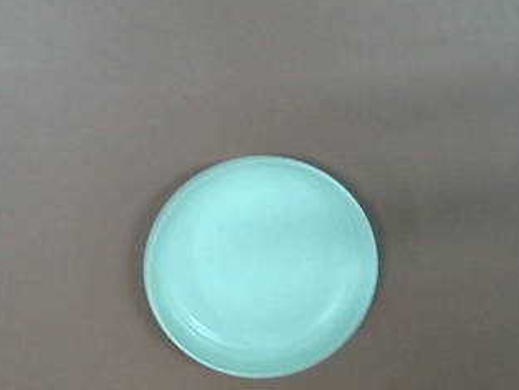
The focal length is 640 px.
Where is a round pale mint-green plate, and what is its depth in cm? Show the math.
Pixel: (260, 252)
Edge pixels: (144, 266), (377, 266)
Span in the image = 377 − 144 = 233 px
True span ≈ 20.0 cm
Depth = focal length × true span / span in the image = 640 × 20.0 / 233 = 54.9 cm
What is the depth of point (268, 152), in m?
0.551
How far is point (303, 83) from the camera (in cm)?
53.8
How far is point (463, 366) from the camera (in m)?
0.607
